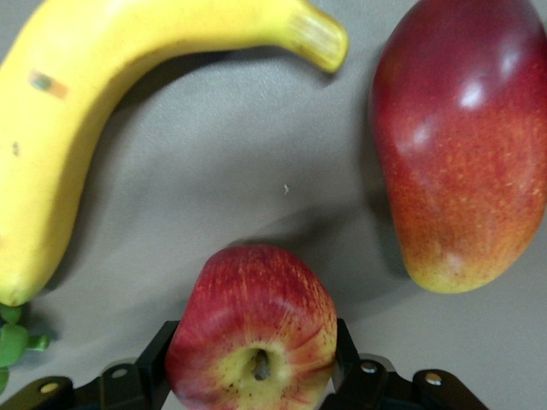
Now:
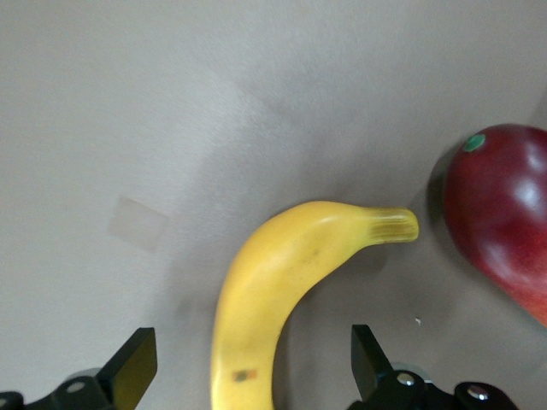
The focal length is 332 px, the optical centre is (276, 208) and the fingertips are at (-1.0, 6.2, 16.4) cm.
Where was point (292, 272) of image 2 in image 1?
out of view
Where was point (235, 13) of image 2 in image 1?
out of view
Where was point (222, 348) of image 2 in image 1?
[33, 30]
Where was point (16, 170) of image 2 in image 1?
out of view
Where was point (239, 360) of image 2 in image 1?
[50, 61]
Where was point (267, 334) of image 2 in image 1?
[104, 51]
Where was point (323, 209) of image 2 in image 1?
out of view
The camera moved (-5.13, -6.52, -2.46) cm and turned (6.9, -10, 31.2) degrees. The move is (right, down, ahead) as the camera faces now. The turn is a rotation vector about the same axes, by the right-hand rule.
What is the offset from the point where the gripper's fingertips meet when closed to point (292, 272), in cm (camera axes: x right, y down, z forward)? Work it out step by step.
In image 1: out of view, so can't triangulate
Depth ≈ 15.0 cm
Right of the camera = (x − centre x) × depth / focal length = (292 − 276) × 15.0 / 332 = 0.7 cm
Down from the camera = (y − centre y) × depth / focal length = (272 − 208) × 15.0 / 332 = 2.9 cm
From the fingertips = (right, down, depth) − fingertips = (0.7, 2.9, 15.0) − (-1.0, 6.2, 16.4) = (1.7, -3.3, -1.4) cm
Between the fingers? no
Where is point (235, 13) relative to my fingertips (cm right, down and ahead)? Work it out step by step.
In image 1: out of view, so can't triangulate
Depth ≈ 16.8 cm
Right of the camera = (x − centre x) × depth / focal length = (235 − 276) × 16.8 / 332 = -2.1 cm
Down from the camera = (y − centre y) × depth / focal length = (13 − 208) × 16.8 / 332 = -9.9 cm
From the fingertips = (right, down, depth) − fingertips = (-2.1, -9.9, 16.8) − (-1.0, 6.2, 16.4) = (-1.1, -16.1, 0.4) cm
Between the fingers? no
